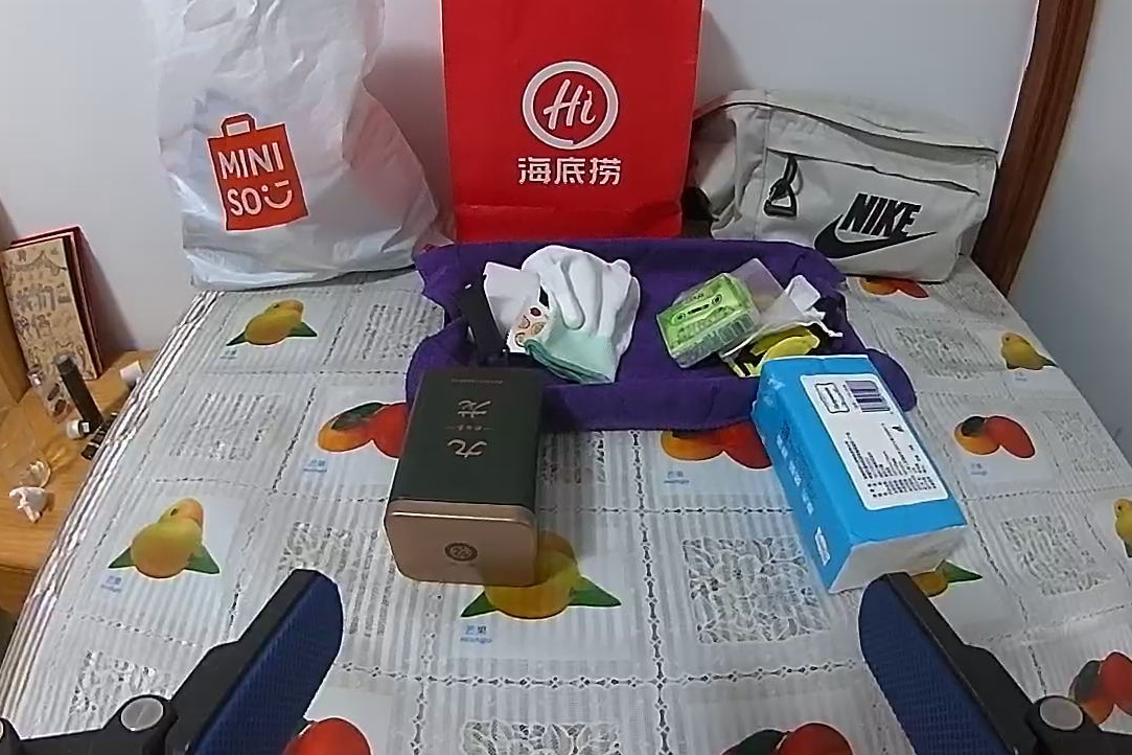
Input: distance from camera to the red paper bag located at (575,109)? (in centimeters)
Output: 53.8 centimeters.
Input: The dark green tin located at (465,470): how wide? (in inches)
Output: 3.1 inches.
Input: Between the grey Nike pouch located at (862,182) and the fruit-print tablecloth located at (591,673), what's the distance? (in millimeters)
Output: 524 millimeters.
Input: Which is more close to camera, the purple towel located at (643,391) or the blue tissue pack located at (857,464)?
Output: The blue tissue pack.
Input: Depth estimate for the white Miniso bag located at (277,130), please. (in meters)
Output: 0.438 meters.
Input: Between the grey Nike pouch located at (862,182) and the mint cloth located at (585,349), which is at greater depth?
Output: The grey Nike pouch.
